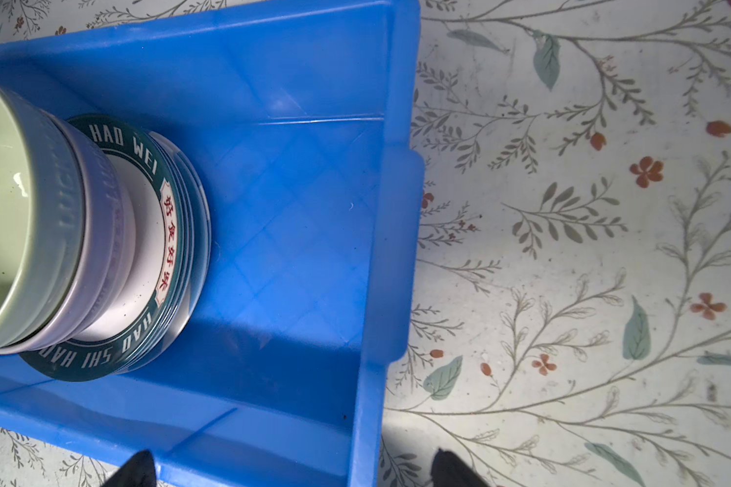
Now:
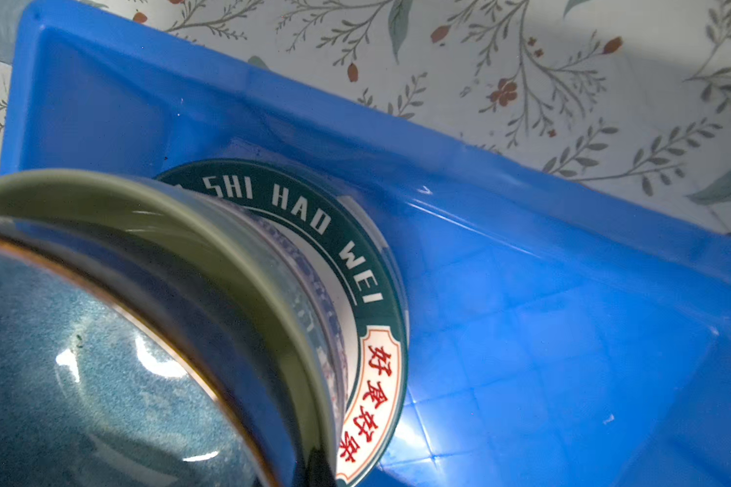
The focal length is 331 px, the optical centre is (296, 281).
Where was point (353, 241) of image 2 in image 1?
[134, 137]
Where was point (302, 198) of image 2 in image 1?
[104, 127]
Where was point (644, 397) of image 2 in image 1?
[368, 179]
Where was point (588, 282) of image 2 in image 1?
[306, 123]
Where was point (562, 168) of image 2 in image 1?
hidden
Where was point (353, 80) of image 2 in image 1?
hidden
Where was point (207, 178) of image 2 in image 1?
hidden
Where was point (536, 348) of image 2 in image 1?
[294, 180]
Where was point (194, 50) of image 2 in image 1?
[4, 47]
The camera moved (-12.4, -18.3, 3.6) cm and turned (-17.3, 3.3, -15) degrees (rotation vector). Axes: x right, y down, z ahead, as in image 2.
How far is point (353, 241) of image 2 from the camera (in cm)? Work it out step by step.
In image 1: (134, 137)
Lens distortion: small, but non-square pixels can throw off triangulation
Estimated depth ≈ 16.3 cm
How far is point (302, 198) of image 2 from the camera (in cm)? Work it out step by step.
In image 1: (104, 127)
Lens distortion: small, but non-square pixels can throw off triangulation
Estimated depth ≈ 16.7 cm
